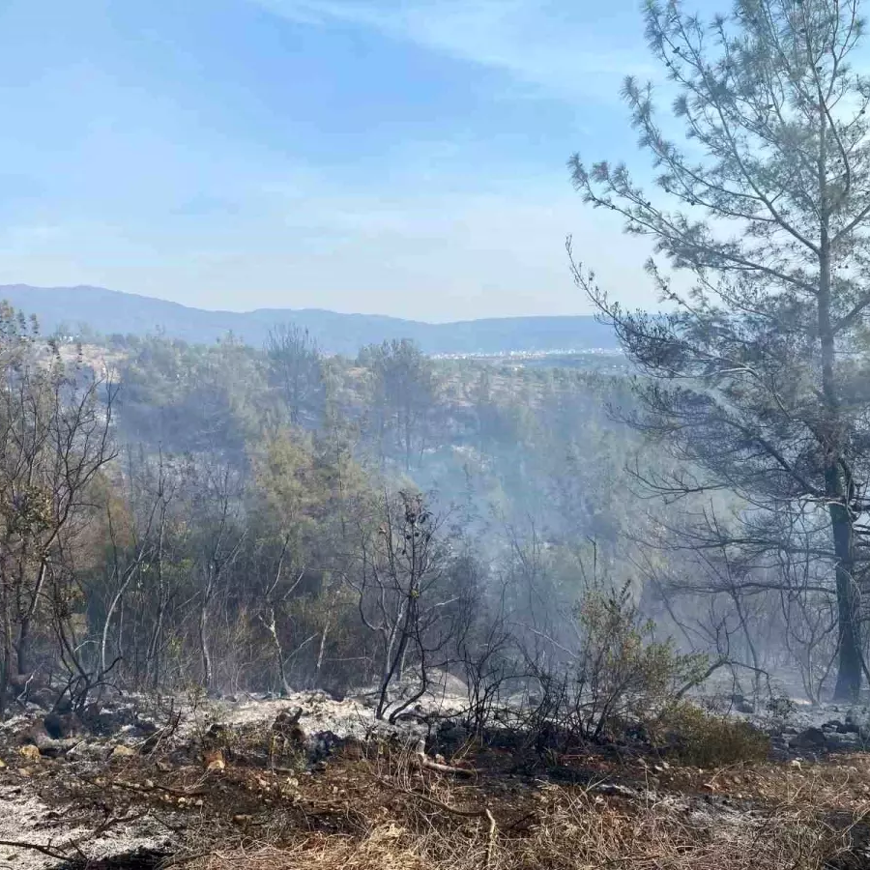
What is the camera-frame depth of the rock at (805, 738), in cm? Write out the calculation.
Edges: (788, 742), (827, 745)
True size across the line of sight ≈ 32.7 cm
Size in pixels = √((827 - 788)² + (745 - 742)²) = 39 px
Focal length ≈ 820 px
Distance = focal length · true size / size in pixels = 820 · 32.7 / 39 = 687.5 cm
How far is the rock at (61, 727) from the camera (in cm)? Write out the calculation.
Edges: (43, 725), (79, 725)
True size across the line of sight ≈ 28.4 cm
Size in pixels = 79 - 43 = 36 px
Distance = focal length · true size / size in pixels = 820 · 28.4 / 36 = 646.9 cm
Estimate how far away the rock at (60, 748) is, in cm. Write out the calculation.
Edges: (35, 741), (80, 742)
True size across the line of sight ≈ 30.7 cm
Size in pixels = √((80 - 35)² + (742 - 741)²) = 45 px
Distance = focal length · true size / size in pixels = 820 · 30.7 / 45 = 559.4 cm
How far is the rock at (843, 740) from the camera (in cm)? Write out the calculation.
Edges: (826, 740), (861, 739)
True size across the line of sight ≈ 29.6 cm
Size in pixels = √((861 - 826)² + (740 - 739)²) = 35 px
Distance = focal length · true size / size in pixels = 820 · 29.6 / 35 = 693.5 cm
